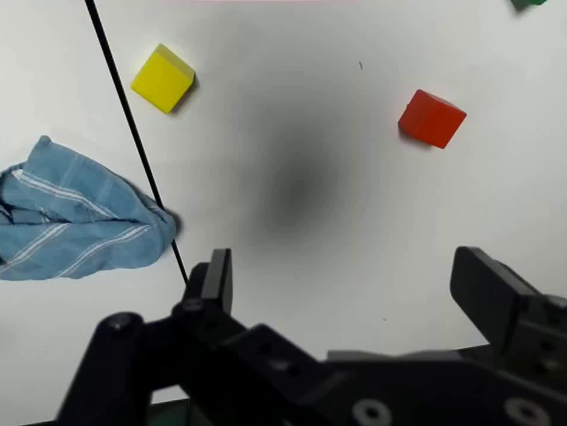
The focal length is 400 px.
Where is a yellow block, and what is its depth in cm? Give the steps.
Location: (162, 81)
Opposite edges: (148, 101), (179, 58)
Span in pixels = sqrt((179 - 148)^2 + (101 - 58)^2) = 53 px
True span: about 5.9 cm
Distance = focal length * true span / span in pixels = 400 * 5.9 / 53 = 44.5 cm
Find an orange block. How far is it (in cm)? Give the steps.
Location: (430, 122)
Opposite edges: (407, 106), (454, 133)
Span in pixels = sqrt((454 - 407)^2 + (133 - 106)^2) = 54 px
True span: about 6.6 cm
Distance = focal length * true span / span in pixels = 400 * 6.6 / 54 = 48.9 cm
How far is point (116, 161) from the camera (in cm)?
54.1
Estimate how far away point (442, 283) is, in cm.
70.7
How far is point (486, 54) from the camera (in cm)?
50.1
